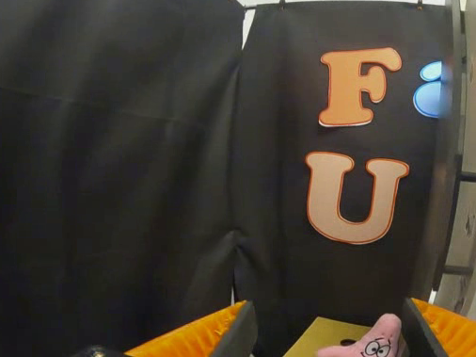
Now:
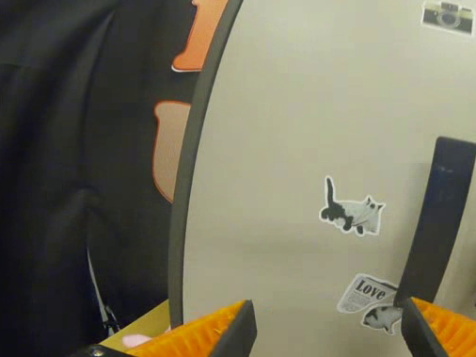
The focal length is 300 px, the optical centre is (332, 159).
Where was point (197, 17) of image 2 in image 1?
[331, 75]
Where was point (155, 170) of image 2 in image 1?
[311, 215]
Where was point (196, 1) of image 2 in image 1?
[324, 59]
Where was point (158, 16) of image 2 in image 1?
[285, 71]
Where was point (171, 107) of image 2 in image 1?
[324, 158]
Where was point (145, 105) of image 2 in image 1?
[289, 154]
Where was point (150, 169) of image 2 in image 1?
[304, 213]
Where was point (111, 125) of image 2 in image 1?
[258, 173]
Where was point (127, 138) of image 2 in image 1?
[276, 185]
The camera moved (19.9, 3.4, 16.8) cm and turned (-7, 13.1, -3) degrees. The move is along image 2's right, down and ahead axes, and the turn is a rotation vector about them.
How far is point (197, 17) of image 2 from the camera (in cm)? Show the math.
Match in image 1: (331, 75)
Lens distortion: too large to triangulate
Depth by eye ≈ 73.3 cm
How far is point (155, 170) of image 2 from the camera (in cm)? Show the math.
Match in image 1: (311, 215)
Lens distortion: too large to triangulate
Depth by eye ≈ 71.8 cm
